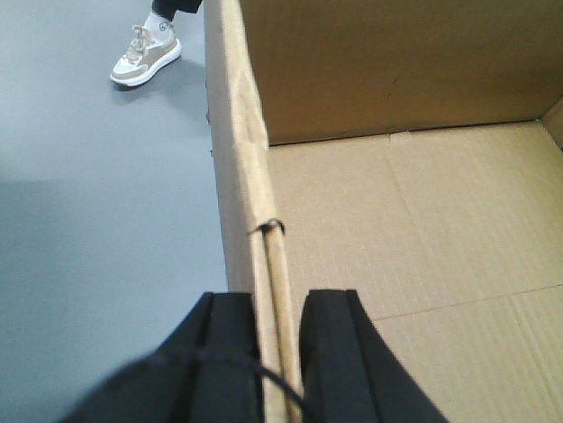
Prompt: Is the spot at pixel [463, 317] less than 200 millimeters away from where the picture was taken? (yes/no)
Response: No

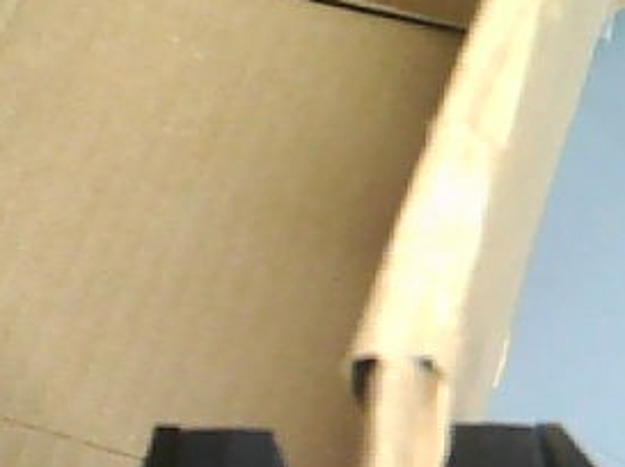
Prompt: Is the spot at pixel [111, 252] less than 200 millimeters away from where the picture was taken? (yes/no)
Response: No

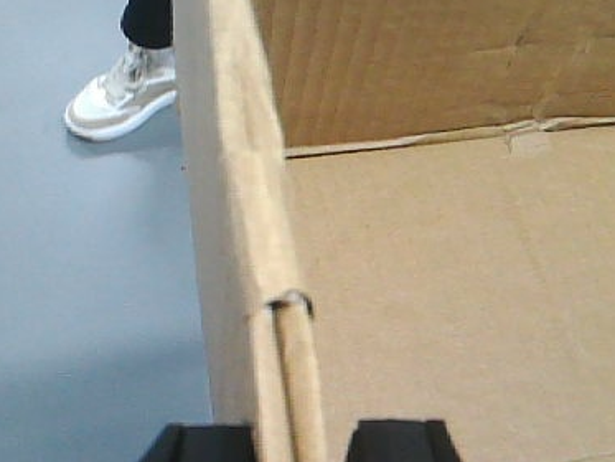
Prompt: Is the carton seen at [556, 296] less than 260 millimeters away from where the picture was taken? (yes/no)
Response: No

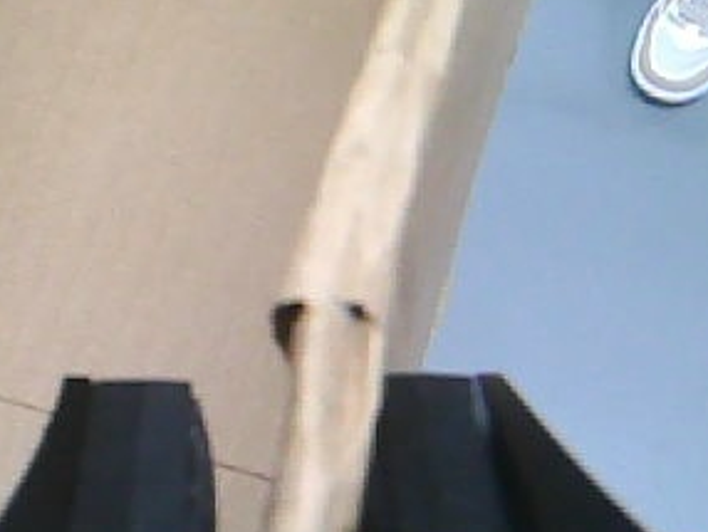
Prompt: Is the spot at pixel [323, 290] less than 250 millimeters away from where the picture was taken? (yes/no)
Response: Yes

